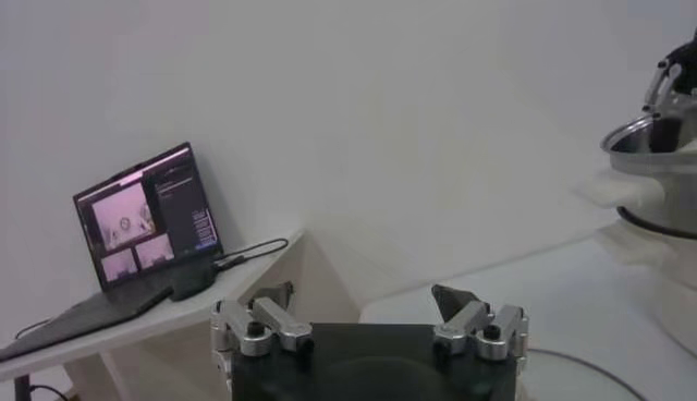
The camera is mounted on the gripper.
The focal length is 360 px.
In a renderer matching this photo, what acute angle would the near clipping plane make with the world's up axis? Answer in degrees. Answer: 8
